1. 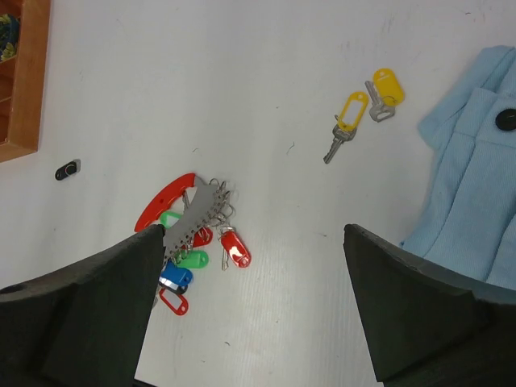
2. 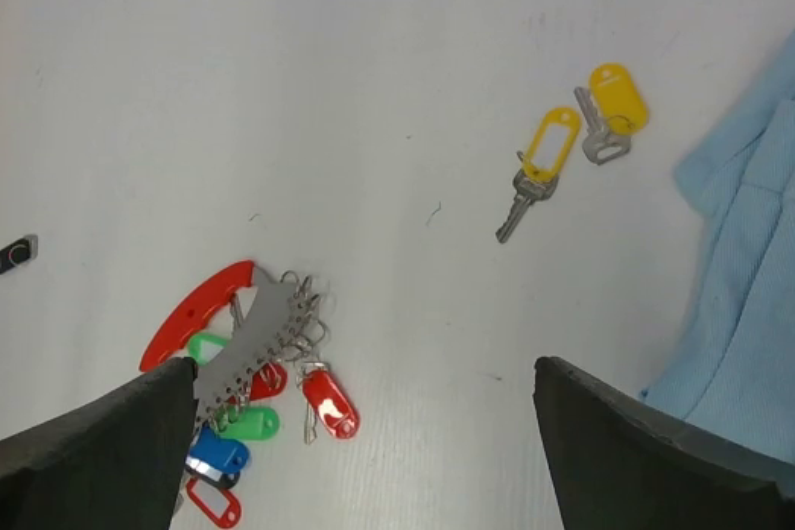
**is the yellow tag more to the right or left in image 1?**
right

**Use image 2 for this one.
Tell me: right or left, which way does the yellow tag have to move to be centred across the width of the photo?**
left

